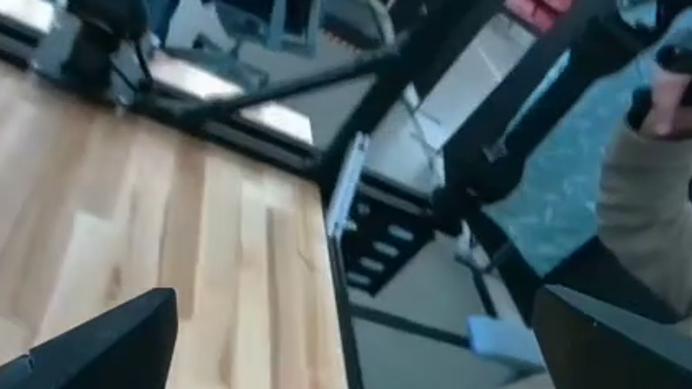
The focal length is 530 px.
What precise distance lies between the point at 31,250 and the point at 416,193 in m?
0.644

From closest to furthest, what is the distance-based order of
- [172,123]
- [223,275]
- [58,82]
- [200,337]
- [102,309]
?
[102,309], [200,337], [223,275], [58,82], [172,123]

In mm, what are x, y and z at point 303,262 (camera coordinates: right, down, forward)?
(-56, 89, 688)

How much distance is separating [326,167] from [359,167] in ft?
0.195

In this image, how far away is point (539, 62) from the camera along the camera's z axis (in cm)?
305.4

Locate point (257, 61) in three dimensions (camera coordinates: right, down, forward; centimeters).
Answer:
(-50.6, -75.5, 302.1)

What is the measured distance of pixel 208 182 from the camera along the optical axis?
2.274ft

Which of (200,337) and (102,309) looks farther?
(200,337)

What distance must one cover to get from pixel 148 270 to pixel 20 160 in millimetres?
181

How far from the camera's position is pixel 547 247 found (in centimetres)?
251.9

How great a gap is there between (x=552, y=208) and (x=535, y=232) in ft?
0.478

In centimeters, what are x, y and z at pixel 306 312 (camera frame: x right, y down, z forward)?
(-4.7, 14.1, 62.4)

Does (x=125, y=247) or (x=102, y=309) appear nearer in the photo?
(x=102, y=309)

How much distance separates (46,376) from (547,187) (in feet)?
8.805

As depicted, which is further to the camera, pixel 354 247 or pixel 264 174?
pixel 354 247

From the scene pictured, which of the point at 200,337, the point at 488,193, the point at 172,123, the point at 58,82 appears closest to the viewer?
the point at 200,337

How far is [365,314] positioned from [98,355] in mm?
1941

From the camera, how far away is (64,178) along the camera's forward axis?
55.9 cm

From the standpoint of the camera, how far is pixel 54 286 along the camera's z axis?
464mm

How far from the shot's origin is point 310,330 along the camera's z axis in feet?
1.988

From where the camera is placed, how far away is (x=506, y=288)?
2682mm

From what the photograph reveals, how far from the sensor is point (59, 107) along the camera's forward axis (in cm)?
63.4

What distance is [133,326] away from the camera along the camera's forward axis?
0.082m
